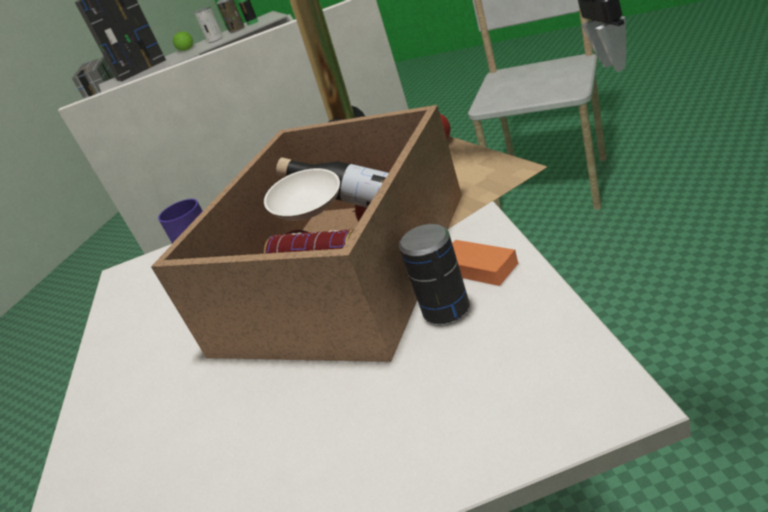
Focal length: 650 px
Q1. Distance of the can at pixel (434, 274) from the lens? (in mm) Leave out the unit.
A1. 807

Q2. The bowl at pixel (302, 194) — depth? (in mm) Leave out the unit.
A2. 1011

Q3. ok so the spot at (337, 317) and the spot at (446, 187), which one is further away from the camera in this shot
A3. spot at (446, 187)

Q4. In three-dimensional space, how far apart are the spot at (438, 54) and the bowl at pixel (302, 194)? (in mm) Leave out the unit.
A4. 3874

